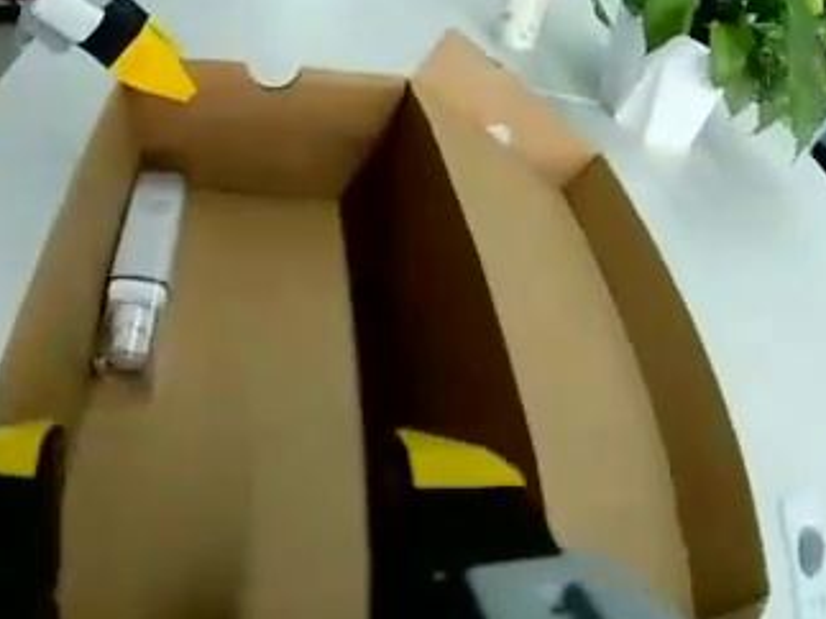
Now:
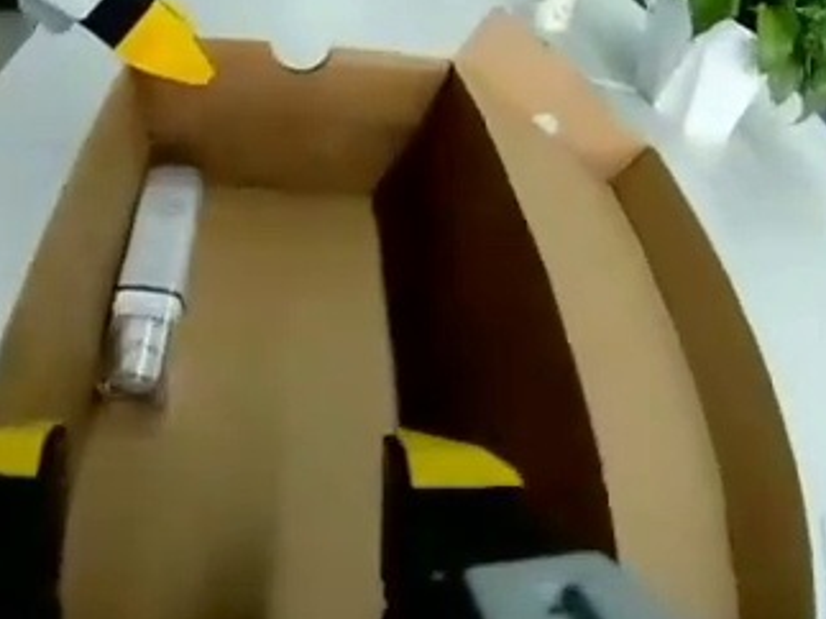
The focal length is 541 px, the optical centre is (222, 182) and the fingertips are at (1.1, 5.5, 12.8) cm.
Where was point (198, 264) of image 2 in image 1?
[182, 258]
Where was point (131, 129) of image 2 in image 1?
[123, 139]
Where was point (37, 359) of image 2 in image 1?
[40, 347]
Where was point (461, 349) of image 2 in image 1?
[415, 337]
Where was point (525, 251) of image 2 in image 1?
[467, 253]
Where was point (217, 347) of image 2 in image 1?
[200, 336]
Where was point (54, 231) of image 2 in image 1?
[56, 236]
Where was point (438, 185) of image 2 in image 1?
[396, 191]
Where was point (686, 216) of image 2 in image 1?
[632, 219]
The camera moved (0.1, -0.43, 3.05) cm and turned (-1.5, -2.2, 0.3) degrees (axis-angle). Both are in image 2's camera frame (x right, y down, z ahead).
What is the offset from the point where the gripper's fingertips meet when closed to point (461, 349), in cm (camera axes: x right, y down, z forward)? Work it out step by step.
Match in image 1: (415, 337)
Lens distortion: too large to triangulate
Depth by eye ~ 18.9 cm
Right of the camera ~ 9.3 cm
Down from the camera ~ 6.5 cm
Offset = (right, down, depth) - fingertips = (9.3, 6.5, 18.9) - (1.1, 5.5, 12.8) = (8.2, 1.0, 6.1) cm
Between the fingers? no
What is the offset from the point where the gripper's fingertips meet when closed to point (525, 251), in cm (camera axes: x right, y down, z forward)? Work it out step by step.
Match in image 1: (467, 253)
Lens distortion: too large to triangulate
Depth by eye ~ 15.9 cm
Right of the camera ~ 10.1 cm
Down from the camera ~ 2.3 cm
Offset = (right, down, depth) - fingertips = (10.1, 2.3, 15.9) - (1.1, 5.5, 12.8) = (9.0, -3.2, 3.1) cm
Between the fingers? no
